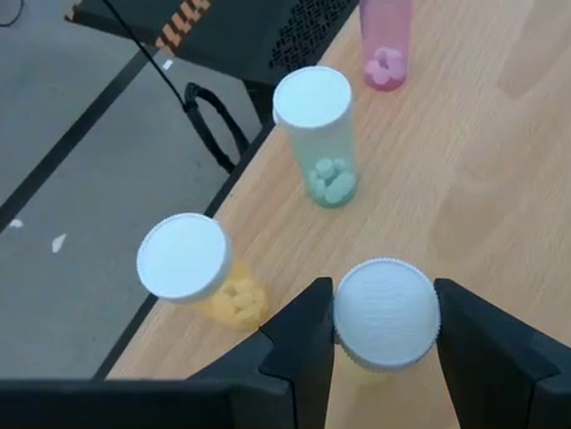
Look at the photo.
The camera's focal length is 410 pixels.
I'm wondering whether the yellow bottle located at <192, 273> is less wide than 5 centimetres. yep
Please give distance of the pink bottle located at <383, 75> from the yellow bottle located at <192, 273>. Report lengths in centimeters. Reply in plain English. Best guess: 14.4 centimetres.
